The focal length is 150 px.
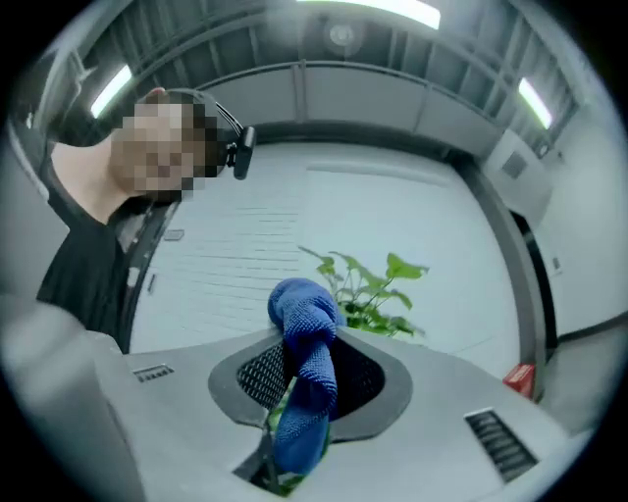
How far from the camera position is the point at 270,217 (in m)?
1.147

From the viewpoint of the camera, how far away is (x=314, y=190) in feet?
4.192

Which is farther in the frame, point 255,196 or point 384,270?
point 255,196

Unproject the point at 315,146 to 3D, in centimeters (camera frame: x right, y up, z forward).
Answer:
(2.7, 132.6, 165.4)

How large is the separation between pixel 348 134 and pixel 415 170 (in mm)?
951

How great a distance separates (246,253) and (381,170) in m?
1.520

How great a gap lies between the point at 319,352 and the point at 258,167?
182.7cm

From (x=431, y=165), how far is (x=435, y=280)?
1732 mm

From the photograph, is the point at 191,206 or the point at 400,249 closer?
the point at 400,249

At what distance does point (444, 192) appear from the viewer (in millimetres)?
1349

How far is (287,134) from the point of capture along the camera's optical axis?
5.439 feet

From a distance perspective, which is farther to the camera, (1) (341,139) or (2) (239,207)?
(1) (341,139)

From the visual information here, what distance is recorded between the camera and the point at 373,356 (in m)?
0.060

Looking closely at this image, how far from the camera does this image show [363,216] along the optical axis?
115.1cm

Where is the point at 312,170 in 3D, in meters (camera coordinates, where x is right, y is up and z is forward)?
(-0.009, 0.835, 1.416)

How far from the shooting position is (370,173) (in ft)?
4.604

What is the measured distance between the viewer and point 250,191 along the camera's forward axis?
4.238 feet

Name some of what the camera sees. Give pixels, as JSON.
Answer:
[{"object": "cloth", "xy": [306, 382]}]
